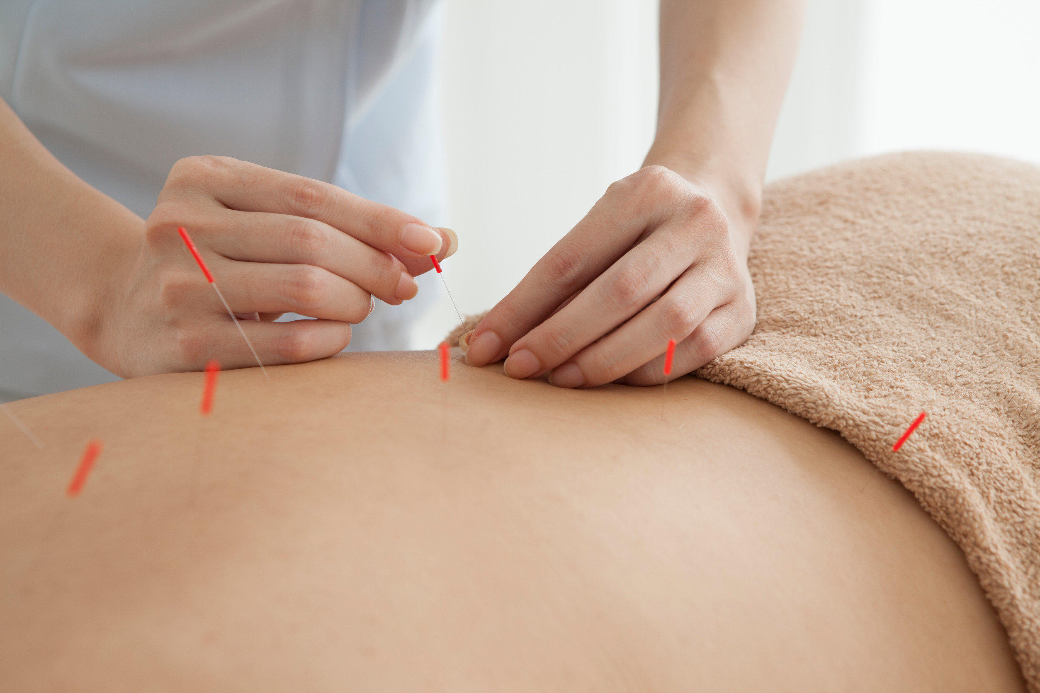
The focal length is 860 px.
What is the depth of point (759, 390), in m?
0.264
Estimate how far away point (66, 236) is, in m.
0.288
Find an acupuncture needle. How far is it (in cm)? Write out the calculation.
Location: (218, 293)
Edges: (180, 226), (269, 378)
Size in the image = √((269 - 180)² + (378 - 226)²) = 176 px
Physical size ≈ 5.2 cm
Depth = focal length × physical size / size in the image = 860 × 5.2 / 176 = 25.4 cm
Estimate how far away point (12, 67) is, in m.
0.361
